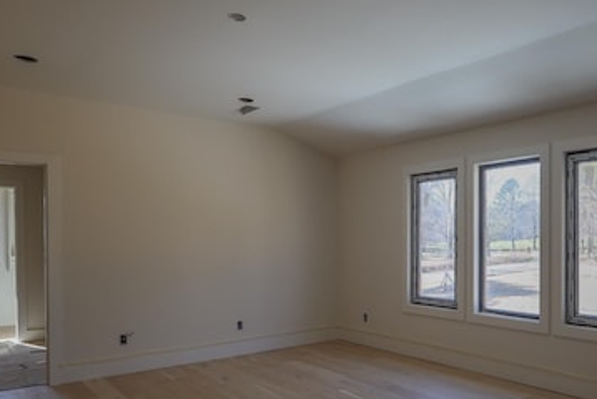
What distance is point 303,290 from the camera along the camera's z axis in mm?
6593

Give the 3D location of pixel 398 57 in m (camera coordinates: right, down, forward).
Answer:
(0.76, -1.05, 3.94)

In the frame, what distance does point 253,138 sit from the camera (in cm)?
636

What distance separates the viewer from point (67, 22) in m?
3.62

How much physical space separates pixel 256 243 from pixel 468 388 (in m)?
2.98

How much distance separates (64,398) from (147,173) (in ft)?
7.37

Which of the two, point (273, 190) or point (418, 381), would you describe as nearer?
point (418, 381)

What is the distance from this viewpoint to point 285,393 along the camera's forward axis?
4.43 metres

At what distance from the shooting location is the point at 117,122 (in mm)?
5571

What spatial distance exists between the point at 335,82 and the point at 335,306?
3.31m

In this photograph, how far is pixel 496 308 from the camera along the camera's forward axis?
4902 millimetres

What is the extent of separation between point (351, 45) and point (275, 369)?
127 inches

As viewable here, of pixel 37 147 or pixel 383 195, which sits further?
pixel 383 195

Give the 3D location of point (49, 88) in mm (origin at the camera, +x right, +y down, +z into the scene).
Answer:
(-2151, -948, 5132)

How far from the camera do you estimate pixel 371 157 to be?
6.46 metres

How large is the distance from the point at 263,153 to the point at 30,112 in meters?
2.32

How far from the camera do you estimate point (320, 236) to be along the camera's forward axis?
6769 mm

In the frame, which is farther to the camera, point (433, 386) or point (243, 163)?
point (243, 163)

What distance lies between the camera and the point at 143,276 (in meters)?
5.59

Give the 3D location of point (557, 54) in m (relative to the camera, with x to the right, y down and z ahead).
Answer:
(1.80, -1.01, 3.51)

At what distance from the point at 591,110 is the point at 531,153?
0.63 metres
